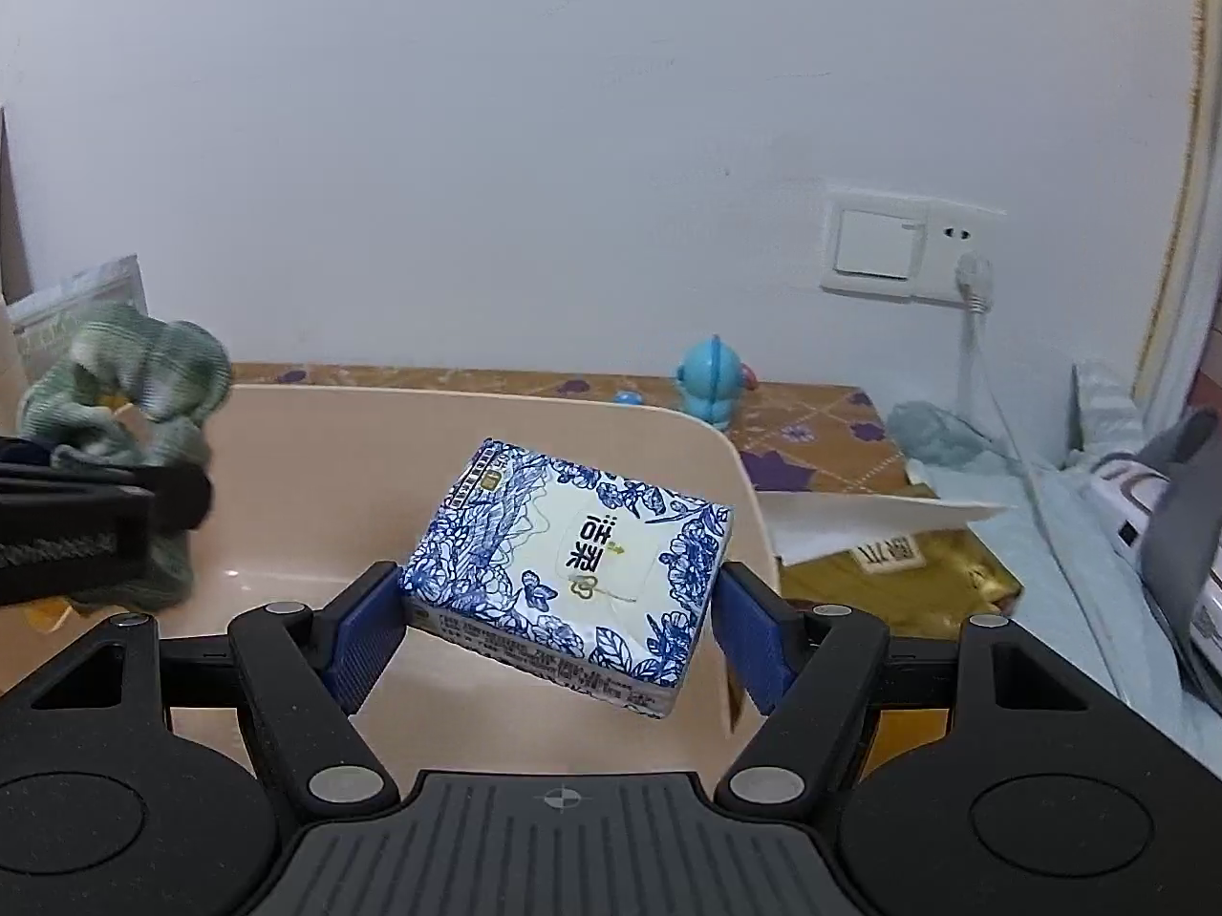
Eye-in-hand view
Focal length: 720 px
width of the blue-and-white tissue pack at column 572, row 561, in inches? Round it. Number only. Answer: 2
how far is the cloth at column 124, row 389 from the wall switch at column 907, row 246 in real life
In inches, please. Round it. Number only. Answer: 22
Camera-wise, the blue-and-white tissue pack at column 572, row 561 or the cloth at column 124, row 389, which is closer? Answer: blue-and-white tissue pack
